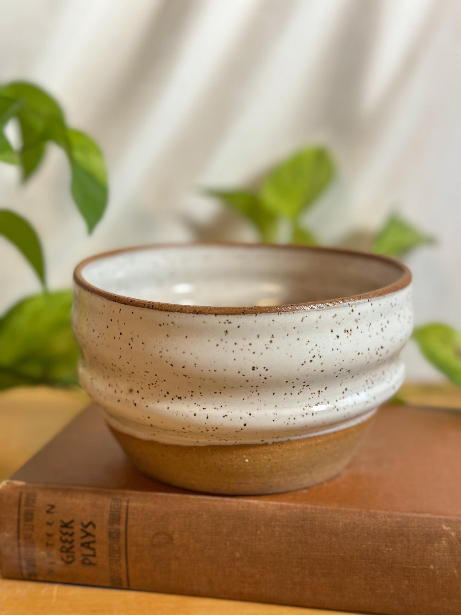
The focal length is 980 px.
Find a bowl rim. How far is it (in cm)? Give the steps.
Location: (253, 308)
Opposite edges: (76, 283), (410, 281)
Apparent span = √((410 - 76)² + (283 - 281)²) = 334 px
Actual span ≈ 15.5 cm
Depth = focal length × actual span / apparent span = 980 × 15.5 / 334 = 45.5 cm
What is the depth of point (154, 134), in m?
0.740
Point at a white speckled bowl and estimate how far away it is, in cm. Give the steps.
Location: (240, 357)
Opposite edges: (83, 357), (398, 357)
Apparent span = 398 - 83 = 315 px
Actual span ≈ 15.1 cm
Depth = focal length × actual span / apparent span = 980 × 15.1 / 315 = 47.0 cm
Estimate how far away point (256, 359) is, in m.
0.443
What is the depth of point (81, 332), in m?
0.487
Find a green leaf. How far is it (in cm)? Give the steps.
Location: (88, 177)
Opposite edges: (79, 131), (95, 225)
Apparent span = √((95 - 79)² + (225 - 131)²) = 95 px
Actual span ≈ 5.4 cm
Depth = focal length × actual span / apparent span = 980 × 5.4 / 95 = 55.7 cm
